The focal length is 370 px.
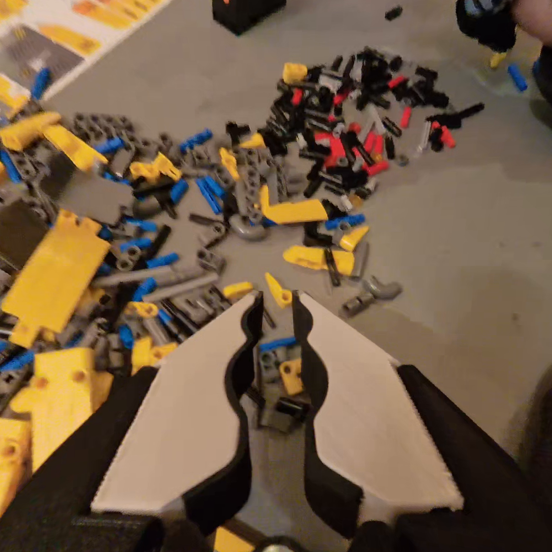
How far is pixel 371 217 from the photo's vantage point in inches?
9.18

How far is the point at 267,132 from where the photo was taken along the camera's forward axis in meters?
0.244

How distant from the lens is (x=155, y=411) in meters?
0.078

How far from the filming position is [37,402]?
14.3 centimetres

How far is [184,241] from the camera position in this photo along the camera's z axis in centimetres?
21.0

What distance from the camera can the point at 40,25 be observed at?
274 mm

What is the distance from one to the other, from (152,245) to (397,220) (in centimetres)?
14.5

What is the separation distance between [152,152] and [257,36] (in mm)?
135

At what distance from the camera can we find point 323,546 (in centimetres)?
14.4

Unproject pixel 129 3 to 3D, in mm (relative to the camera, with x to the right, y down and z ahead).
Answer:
(-103, -186, 295)

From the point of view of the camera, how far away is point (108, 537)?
2.09 inches

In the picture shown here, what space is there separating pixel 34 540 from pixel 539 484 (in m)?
0.204

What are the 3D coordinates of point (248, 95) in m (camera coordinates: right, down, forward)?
(-0.018, -0.115, 0.268)

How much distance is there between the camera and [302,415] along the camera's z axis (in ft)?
0.545

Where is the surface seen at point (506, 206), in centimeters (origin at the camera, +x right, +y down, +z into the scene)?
(15.1, -4.2, 25.1)

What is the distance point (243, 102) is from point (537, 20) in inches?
7.50
